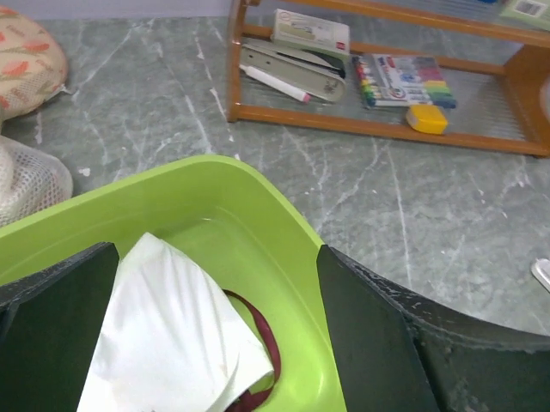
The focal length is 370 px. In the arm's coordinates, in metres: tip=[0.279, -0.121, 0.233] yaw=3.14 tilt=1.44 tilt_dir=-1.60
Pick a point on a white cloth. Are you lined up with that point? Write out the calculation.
White cloth: at (169, 344)
Going straight down, the gripper lands at: (184, 342)
Gap right in the image: about -0.011 m
Gap up in the image: about -0.004 m
Image right, in the arm's axes = (cos(yaw), sin(yaw)) = (cos(3.14), sin(3.14)) = (-1.000, 0.002)
Image up, in the arm's axes = (-sin(yaw), cos(yaw)) = (-0.002, -1.000)
Move = gap right * image right + gap up * image up = -0.011 * (-1.000, 0.002) + (-0.004) * (-0.002, -1.000) = (0.011, 0.004) m
New position = tip + move = (0.279, -0.121) + (0.011, 0.004) = (0.290, -0.117) m
Length of the move = sqrt(0.011^2 + 0.004^2) = 0.012 m
Lined up (within 0.02 m)? 0.012 < 0.02, so yes
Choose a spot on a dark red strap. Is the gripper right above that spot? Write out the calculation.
Dark red strap: at (267, 336)
Going straight down, the gripper lands at: (184, 342)
Gap right in the image: about 0.081 m
Gap up in the image: about 0.016 m
Image right, in the arm's axes = (cos(yaw), sin(yaw)) = (cos(3.14), sin(3.14)) = (-1.000, 0.002)
Image up, in the arm's axes = (-sin(yaw), cos(yaw)) = (-0.002, -1.000)
Move = gap right * image right + gap up * image up = 0.081 * (-1.000, 0.002) + 0.016 * (-0.002, -1.000) = (-0.081, -0.016) m
New position = tip + move = (0.279, -0.121) + (-0.081, -0.016) = (0.198, -0.137) m
Length of the move = sqrt((-0.081)^2 + (-0.016)^2) = 0.083 m
Lined up (within 0.02 m)? 0.083 >= 0.02, so no
